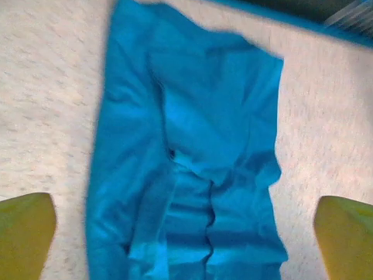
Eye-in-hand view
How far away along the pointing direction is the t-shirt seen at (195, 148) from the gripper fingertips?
Something like 235 mm.
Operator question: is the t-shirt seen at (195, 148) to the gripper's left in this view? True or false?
false
